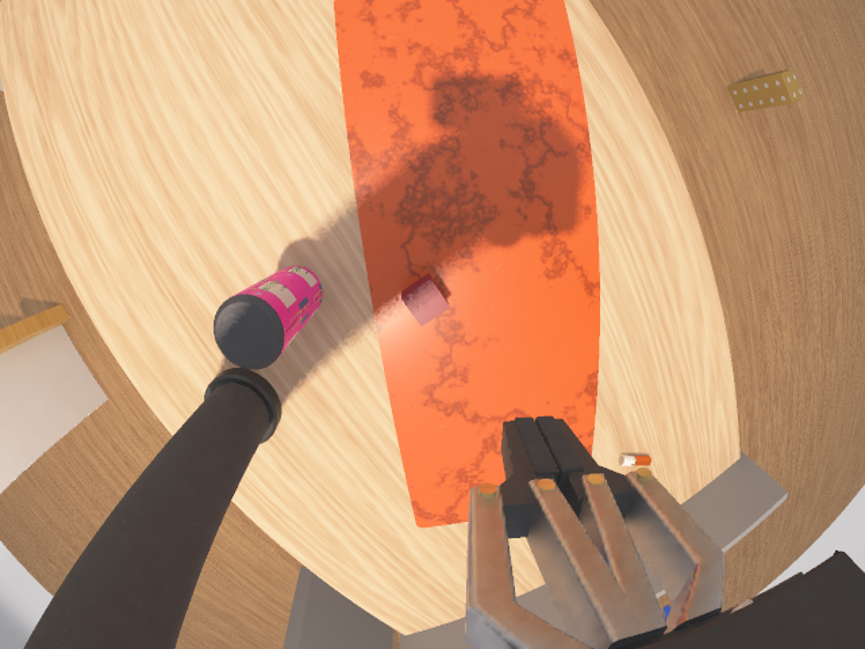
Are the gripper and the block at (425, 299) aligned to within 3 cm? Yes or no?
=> No
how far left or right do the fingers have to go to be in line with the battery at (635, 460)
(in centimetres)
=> 23.6 cm to the right
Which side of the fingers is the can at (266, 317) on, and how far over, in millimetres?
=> 140 mm to the left
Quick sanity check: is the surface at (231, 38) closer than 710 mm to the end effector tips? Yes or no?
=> Yes
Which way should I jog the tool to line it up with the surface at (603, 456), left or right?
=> Right
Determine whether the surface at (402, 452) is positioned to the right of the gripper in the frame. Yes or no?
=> No
